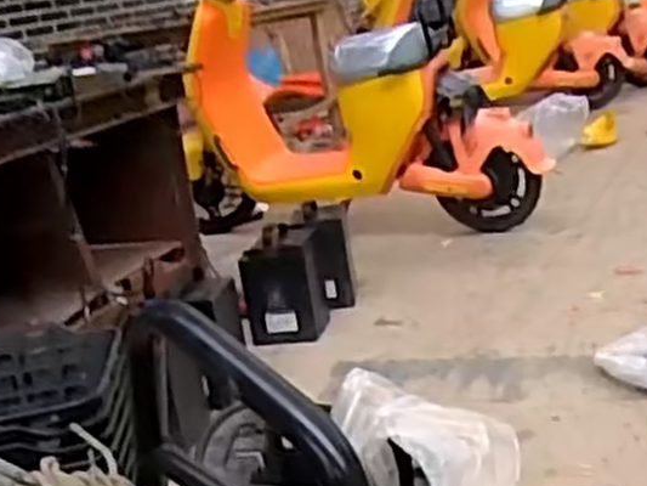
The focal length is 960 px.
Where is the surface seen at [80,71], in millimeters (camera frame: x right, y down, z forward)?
(-603, -427, 2409)

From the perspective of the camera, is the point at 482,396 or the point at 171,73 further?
the point at 171,73

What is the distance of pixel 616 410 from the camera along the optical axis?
1896 millimetres

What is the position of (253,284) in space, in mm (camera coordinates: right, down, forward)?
(-177, 106, 2426)

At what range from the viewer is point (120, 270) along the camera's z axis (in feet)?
8.579

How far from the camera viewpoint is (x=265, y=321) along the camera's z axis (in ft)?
7.998

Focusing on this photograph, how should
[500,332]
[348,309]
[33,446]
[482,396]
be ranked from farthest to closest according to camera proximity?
[348,309] > [500,332] > [482,396] > [33,446]

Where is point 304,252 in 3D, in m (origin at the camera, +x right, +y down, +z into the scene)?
(-0.049, 0.023, 2.462)

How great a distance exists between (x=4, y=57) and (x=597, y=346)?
60.75 inches

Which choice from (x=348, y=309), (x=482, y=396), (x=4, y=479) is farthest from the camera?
(x=348, y=309)

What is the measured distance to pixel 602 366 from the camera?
2057mm

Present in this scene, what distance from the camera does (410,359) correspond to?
227.8cm

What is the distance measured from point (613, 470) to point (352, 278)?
48.19 inches

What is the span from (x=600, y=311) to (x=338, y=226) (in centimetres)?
75.8

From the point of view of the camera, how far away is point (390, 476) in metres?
1.236

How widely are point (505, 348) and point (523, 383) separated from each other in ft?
0.572

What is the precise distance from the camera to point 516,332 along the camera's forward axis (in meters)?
2.328

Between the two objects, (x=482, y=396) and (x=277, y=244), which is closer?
(x=482, y=396)

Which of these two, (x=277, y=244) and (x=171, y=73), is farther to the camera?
(x=171, y=73)

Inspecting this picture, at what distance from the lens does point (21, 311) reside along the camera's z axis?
2.177 metres

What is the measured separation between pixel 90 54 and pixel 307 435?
2355 mm

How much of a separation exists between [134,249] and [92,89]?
464mm

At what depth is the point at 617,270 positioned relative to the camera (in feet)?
8.598
